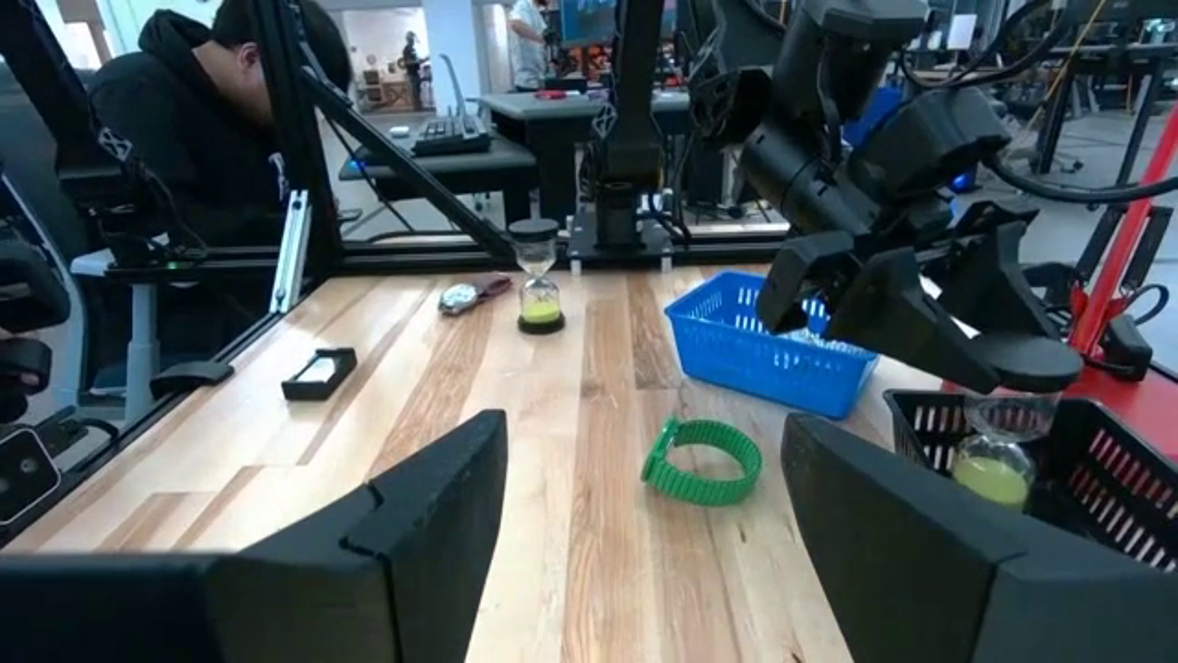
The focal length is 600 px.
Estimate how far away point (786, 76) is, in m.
0.338
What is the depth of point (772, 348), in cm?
42.0
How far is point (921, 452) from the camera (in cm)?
30.9
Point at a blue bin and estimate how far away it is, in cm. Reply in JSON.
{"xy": [796, 369], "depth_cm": 41.8}
